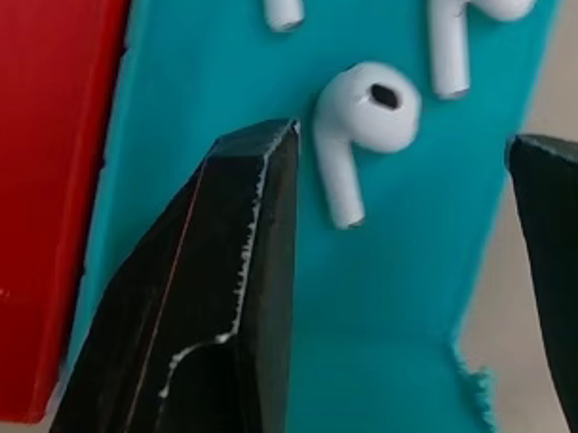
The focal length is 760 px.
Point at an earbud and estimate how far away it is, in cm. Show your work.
Pixel: (369, 107)
Endpoints: (323, 184), (396, 70)
Size in pixels = sqrt((396 - 323)^2 + (184 - 70)^2) = 135 px
Real size: about 2.4 cm
Distance from the camera = focal length * real size / size in pixels = 760 * 2.4 / 135 = 13.5 cm
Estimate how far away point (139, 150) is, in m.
0.13
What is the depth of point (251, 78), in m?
0.13
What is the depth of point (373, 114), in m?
0.13
